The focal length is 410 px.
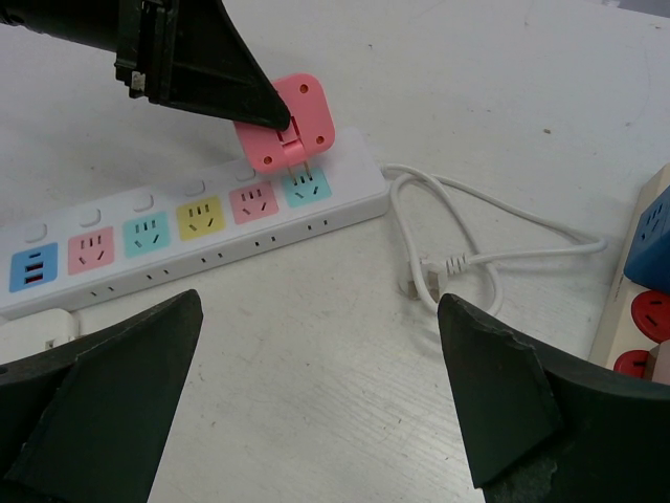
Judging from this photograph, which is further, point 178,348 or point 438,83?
point 438,83

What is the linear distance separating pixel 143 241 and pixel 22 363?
0.239 m

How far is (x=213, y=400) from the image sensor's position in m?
0.276

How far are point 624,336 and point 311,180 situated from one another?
238 millimetres

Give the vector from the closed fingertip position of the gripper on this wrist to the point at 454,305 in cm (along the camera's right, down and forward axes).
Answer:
(4.5, -0.1, -1.6)

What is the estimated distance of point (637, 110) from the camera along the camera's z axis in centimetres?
37.8

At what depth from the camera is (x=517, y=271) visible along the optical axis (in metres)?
0.307

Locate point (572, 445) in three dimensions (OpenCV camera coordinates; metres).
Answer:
(0.039, 0.031, 0.067)

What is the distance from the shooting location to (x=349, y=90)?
416 mm

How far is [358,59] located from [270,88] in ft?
0.716

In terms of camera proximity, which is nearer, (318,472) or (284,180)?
(318,472)

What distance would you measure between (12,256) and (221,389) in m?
0.191

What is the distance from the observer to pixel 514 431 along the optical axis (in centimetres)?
8.8

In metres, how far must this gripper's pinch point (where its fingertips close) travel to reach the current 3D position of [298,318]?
0.155

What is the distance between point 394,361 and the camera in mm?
281

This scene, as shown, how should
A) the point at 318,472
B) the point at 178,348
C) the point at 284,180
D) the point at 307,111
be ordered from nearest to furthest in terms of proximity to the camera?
1. the point at 178,348
2. the point at 318,472
3. the point at 307,111
4. the point at 284,180

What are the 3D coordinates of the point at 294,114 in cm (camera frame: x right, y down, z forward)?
(-2.8, -9.7, 27.8)

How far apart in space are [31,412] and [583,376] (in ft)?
0.320

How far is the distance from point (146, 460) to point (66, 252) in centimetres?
25.5

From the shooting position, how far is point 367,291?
1.007 feet

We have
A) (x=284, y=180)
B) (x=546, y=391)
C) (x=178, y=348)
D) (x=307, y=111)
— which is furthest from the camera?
(x=284, y=180)

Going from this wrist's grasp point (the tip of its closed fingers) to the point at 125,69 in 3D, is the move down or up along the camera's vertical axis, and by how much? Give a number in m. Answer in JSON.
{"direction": "up", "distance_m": 0.115}

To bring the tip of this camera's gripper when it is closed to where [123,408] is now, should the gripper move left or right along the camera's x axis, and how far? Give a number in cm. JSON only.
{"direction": "left", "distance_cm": 4.4}

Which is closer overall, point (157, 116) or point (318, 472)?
point (318, 472)

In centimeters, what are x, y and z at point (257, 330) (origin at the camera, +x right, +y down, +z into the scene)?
(-5.7, 5.3, 29.8)

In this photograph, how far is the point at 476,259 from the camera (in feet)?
0.984

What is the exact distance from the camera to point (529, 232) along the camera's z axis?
0.323 metres
